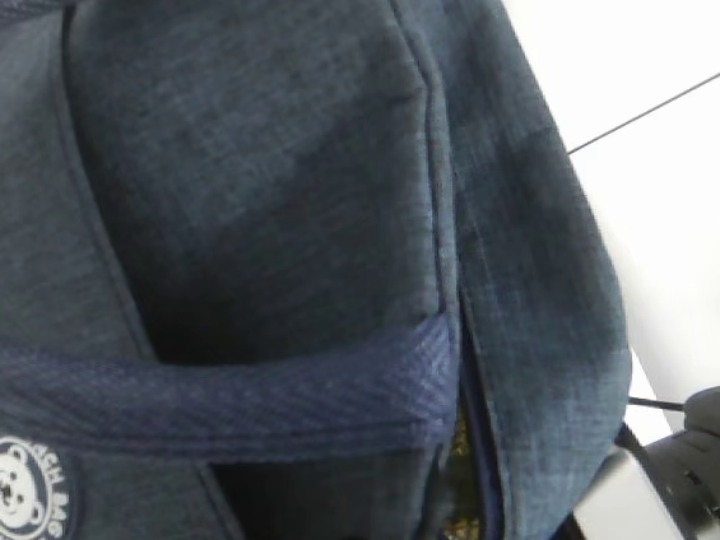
Tell me if pixel 235,247 is beyond 2 inches from the camera.
Answer:
Yes
How far off is pixel 92,14 from pixel 403,111? A rough figure will do. Answer in a sentence.
Answer:
They're about 3 inches apart.
Camera distance of pixel 256,194? A rough figure will do. Answer in a sentence.
Answer:
Its depth is about 5 inches.
Which is more close to camera, pixel 403,111 or pixel 92,14? Tell me briefly.
Answer:
Closer: pixel 403,111
